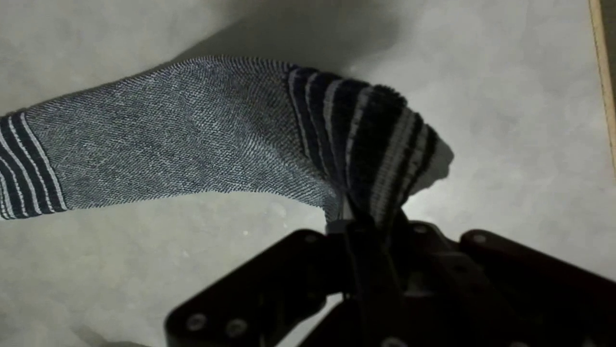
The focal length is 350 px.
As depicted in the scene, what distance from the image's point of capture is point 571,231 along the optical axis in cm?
41.7

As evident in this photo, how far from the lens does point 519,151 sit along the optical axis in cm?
39.7

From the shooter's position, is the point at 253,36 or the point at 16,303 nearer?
the point at 253,36

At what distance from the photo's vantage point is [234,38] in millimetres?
398

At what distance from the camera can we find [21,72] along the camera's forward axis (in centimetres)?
43.9

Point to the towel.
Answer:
[168,134]

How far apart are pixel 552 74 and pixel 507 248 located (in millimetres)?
349

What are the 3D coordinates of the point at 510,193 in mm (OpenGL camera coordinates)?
(236, -22, -412)

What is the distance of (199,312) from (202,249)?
412mm

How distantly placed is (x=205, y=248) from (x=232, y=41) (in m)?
0.27

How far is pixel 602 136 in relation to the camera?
0.39 meters

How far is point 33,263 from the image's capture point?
518 mm

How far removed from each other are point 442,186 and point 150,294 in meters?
0.42

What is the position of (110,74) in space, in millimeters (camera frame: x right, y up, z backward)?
(-237, 121, -426)

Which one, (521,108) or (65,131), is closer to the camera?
(521,108)

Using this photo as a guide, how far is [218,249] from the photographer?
1.555 feet

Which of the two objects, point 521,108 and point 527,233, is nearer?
point 521,108

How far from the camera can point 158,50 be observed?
41.2cm
